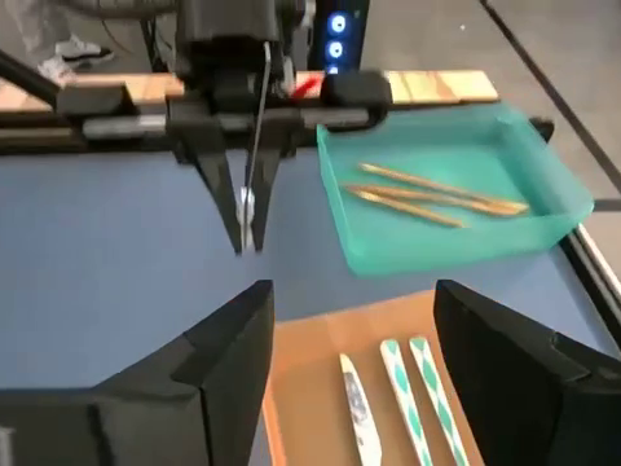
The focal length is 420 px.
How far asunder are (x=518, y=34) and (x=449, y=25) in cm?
43.1

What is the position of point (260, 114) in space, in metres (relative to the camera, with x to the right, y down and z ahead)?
(-0.028, -0.067, 0.238)

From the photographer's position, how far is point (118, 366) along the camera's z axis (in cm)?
36.7

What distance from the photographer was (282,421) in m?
0.337

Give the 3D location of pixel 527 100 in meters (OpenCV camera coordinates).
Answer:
(1.119, -0.684, 2.119)

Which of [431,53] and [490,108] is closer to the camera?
[490,108]

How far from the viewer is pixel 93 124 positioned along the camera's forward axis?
23.5 centimetres

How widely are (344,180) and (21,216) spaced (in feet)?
1.218

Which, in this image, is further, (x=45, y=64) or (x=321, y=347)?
(x=45, y=64)

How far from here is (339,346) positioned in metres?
0.359

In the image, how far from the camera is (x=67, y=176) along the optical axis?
52.3 cm

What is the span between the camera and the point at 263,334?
89 mm

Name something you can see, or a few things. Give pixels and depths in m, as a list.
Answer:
- teal bin (534, 220): 0.398 m

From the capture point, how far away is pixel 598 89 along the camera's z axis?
2.192m

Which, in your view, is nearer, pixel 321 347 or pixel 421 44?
pixel 321 347

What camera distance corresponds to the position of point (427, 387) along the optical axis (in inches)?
13.70

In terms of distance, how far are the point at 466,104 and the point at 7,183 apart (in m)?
0.628

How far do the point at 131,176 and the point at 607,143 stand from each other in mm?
2132
